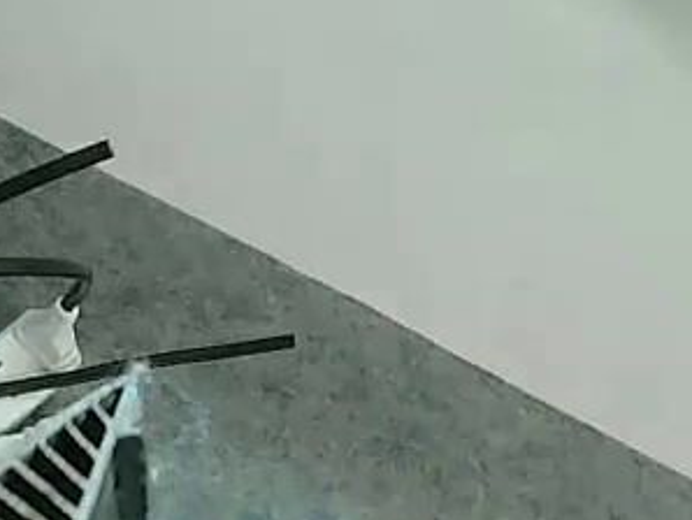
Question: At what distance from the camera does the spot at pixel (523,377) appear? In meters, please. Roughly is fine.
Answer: roughly 0.55 meters

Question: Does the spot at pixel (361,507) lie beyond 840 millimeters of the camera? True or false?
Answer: false

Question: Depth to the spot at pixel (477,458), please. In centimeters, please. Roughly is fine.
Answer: roughly 52 centimeters

